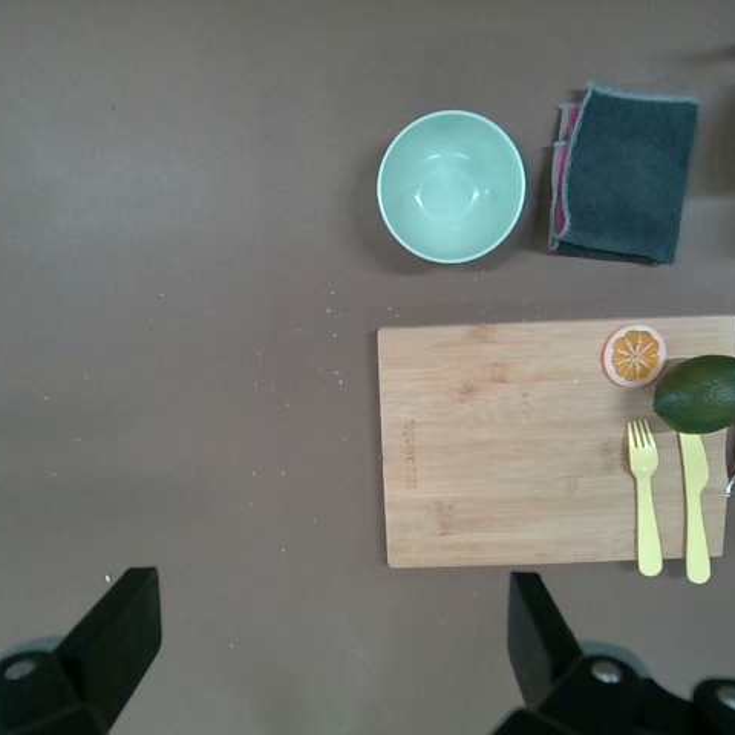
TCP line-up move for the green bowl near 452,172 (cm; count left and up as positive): (-7.8, 18.9)
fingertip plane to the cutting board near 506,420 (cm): 38.9
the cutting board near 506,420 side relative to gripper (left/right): right
